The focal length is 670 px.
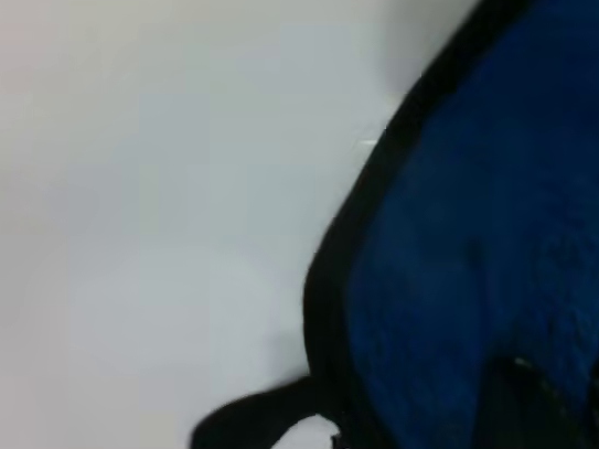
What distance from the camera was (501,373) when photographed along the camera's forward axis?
0.120 meters

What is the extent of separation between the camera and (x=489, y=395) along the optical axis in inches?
4.59

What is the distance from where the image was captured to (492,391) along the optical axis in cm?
11.6

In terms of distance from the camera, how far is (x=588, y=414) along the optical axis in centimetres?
11.9

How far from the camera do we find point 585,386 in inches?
4.78

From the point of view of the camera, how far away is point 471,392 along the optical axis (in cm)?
13.3
